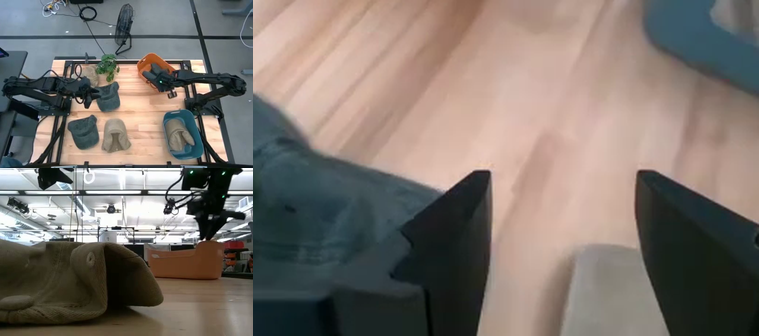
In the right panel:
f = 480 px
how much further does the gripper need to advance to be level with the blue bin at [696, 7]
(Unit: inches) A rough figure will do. Approximately 16 inches.
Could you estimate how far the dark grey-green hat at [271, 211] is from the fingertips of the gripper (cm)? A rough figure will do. Approximately 27 centimetres.
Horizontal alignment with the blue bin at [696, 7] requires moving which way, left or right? Right.
